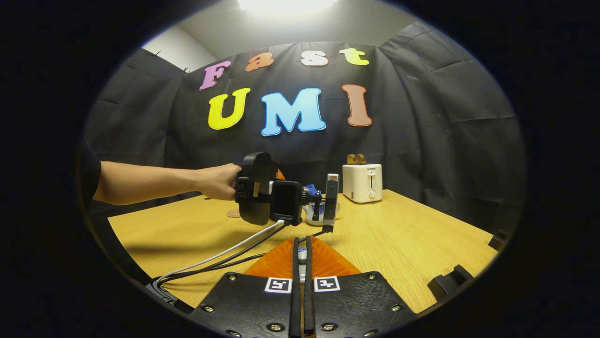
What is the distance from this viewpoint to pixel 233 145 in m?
0.793

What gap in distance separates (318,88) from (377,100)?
0.363m

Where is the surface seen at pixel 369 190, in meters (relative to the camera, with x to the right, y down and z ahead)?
(0.260, 0.075, 0.517)

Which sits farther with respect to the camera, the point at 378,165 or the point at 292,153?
the point at 292,153

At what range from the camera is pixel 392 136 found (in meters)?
0.708

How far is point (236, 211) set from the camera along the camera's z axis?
516mm

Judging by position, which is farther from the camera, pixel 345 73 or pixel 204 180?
pixel 345 73

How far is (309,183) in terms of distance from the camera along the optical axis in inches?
31.03

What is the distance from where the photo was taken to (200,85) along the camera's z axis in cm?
77.1

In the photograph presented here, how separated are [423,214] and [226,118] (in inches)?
42.36

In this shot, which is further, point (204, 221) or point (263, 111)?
point (263, 111)

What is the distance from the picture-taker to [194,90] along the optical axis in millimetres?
764

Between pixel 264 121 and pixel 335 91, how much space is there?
462 millimetres

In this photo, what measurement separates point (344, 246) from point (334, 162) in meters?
0.562

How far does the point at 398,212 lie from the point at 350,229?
0.191 metres

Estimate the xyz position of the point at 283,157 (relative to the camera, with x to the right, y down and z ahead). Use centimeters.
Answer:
(-9.0, -9.2, 78.1)

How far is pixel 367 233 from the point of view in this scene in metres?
0.300

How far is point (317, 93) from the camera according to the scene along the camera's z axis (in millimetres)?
750

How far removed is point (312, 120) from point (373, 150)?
0.379 metres

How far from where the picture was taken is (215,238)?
30.3 cm

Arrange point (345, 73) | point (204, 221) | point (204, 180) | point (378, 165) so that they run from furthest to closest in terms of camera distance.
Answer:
point (345, 73)
point (378, 165)
point (204, 221)
point (204, 180)

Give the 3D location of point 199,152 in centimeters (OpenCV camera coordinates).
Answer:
(-65.3, -15.0, 80.0)

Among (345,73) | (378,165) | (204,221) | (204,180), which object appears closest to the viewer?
(204,180)
